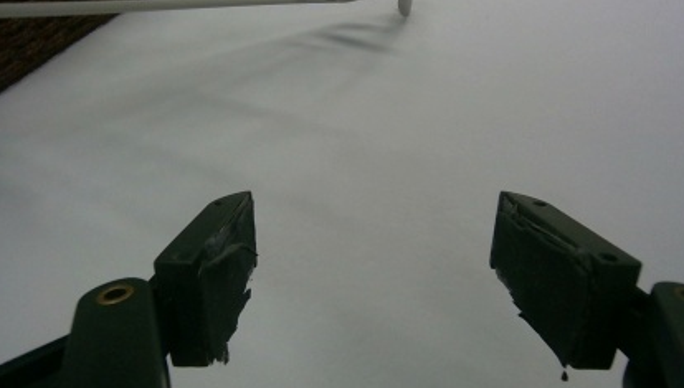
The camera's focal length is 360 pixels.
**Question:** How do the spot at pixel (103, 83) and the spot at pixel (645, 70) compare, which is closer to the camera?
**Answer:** the spot at pixel (645, 70)

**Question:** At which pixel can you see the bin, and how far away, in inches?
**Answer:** I can't see the bin here.

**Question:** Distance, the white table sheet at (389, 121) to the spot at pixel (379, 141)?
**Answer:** about 0.7 inches

